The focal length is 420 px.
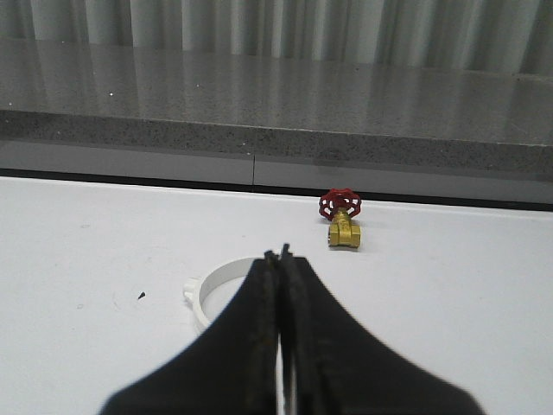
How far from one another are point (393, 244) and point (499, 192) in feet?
0.675

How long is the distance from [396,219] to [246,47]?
29.55 inches

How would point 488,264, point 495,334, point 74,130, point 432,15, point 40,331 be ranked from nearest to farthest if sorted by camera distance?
point 40,331 → point 495,334 → point 488,264 → point 74,130 → point 432,15

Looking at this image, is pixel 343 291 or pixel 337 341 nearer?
pixel 337 341

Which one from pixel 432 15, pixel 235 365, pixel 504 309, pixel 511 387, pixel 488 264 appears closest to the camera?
pixel 235 365

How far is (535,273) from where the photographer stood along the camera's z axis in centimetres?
45.7

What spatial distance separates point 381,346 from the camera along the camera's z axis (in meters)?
0.076

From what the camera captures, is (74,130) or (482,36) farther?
(482,36)

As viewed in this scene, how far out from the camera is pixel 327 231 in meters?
0.516

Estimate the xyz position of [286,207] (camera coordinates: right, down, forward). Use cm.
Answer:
(1.2, 2.6, 56.4)

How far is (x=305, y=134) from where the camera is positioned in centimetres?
55.9

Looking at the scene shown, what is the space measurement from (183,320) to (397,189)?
359mm

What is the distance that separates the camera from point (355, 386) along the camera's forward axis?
62mm

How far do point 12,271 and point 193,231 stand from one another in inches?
7.19

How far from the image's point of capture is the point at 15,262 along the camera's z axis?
16.83 inches

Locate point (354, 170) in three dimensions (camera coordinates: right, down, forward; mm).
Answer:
(107, -24, 587)

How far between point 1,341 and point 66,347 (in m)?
0.053

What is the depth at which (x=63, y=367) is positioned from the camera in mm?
315

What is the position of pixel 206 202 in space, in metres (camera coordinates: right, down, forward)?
(-0.095, 0.019, 0.567)

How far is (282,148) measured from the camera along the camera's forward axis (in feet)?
1.871

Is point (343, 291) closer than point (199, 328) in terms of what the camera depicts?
No

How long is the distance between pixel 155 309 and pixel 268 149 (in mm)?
271

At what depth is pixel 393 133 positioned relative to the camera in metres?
0.566
